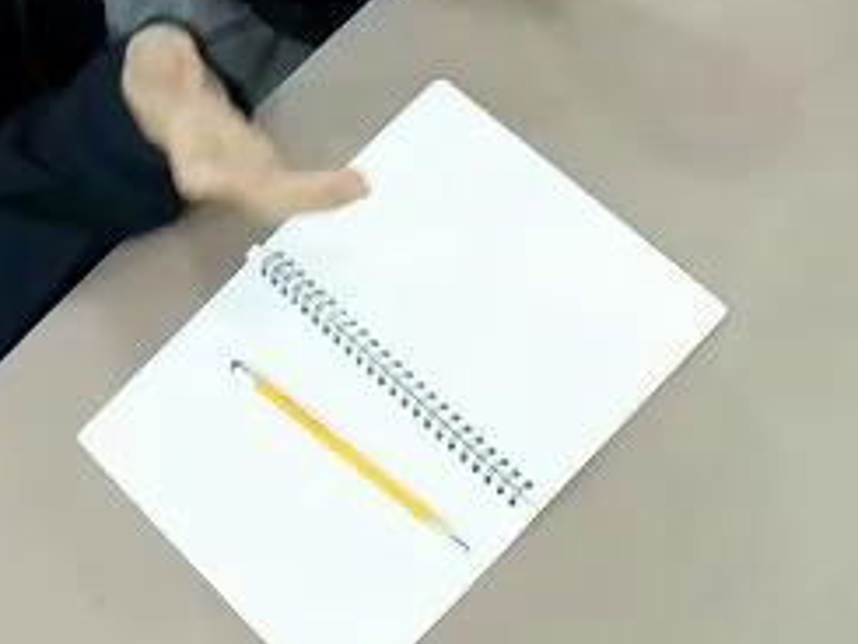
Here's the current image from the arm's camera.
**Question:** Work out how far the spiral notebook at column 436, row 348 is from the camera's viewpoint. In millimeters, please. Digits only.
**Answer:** 645

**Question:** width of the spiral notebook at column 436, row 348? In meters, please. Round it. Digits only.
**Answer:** 0.28

